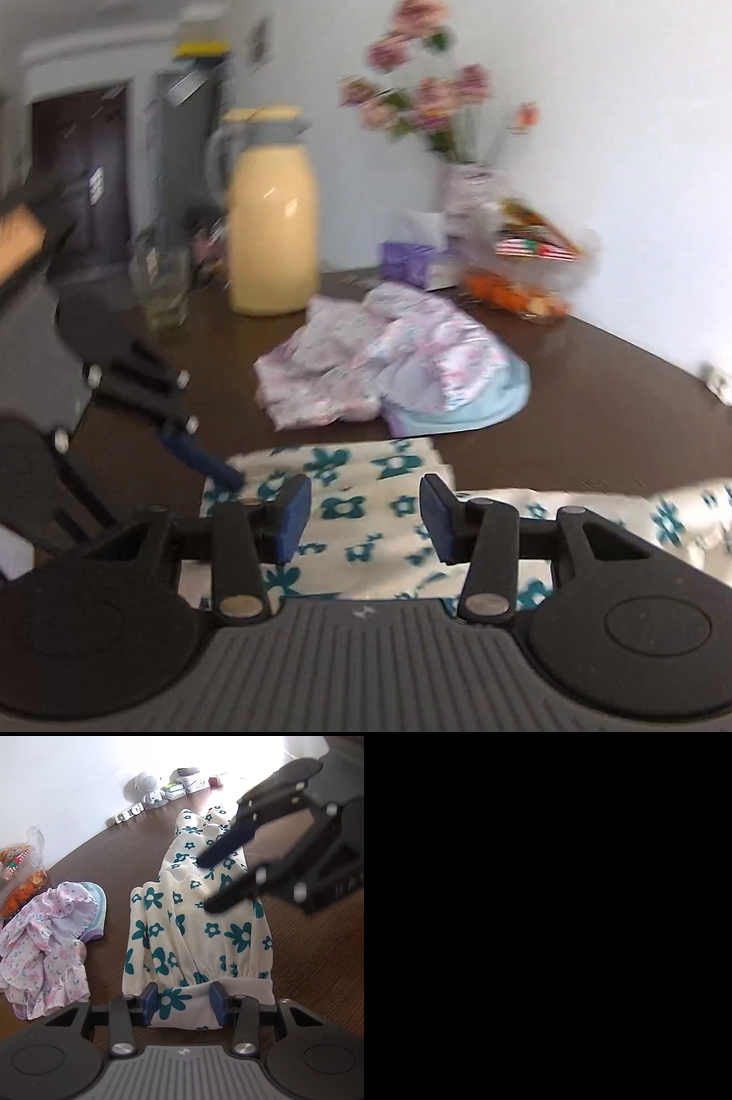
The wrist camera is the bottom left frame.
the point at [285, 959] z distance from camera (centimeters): 18.7
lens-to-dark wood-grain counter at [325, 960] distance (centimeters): 17.1
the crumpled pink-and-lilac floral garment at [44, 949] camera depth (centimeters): 24.2
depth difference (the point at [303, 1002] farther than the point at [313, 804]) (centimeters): 4.4
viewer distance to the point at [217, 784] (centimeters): 60.9
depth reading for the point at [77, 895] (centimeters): 30.6
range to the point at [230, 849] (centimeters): 17.3
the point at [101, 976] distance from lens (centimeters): 24.1
